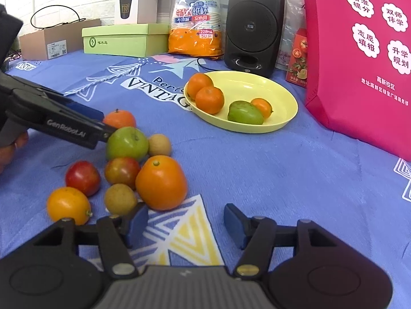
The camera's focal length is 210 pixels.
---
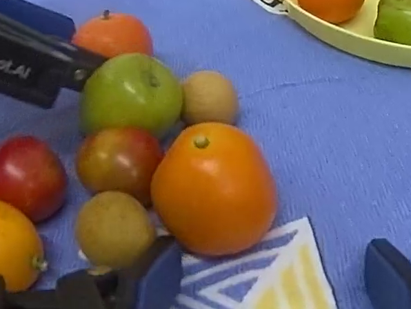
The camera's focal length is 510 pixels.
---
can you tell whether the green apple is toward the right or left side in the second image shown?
Left.
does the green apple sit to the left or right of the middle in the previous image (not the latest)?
Left.
